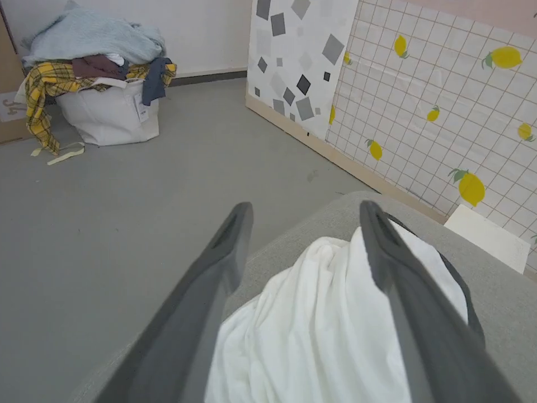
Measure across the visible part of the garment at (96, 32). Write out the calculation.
Actual size ≈ 41.1 cm
Edges: (35, 34), (158, 31)
Size in pixels = √((158 - 35)² + (34 - 31)²) = 123 px
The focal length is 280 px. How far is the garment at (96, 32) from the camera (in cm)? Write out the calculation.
Distance = focal length × actual size / size in pixels = 280 × 41.1 / 123 = 93.6 cm
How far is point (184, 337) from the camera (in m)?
0.06
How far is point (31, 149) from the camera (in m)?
1.01
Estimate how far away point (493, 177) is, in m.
0.80
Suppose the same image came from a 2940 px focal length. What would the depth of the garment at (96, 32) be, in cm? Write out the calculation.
Distance = focal length × actual size / size in pixels = 2940 × 41.1 / 123 = 982.4 cm
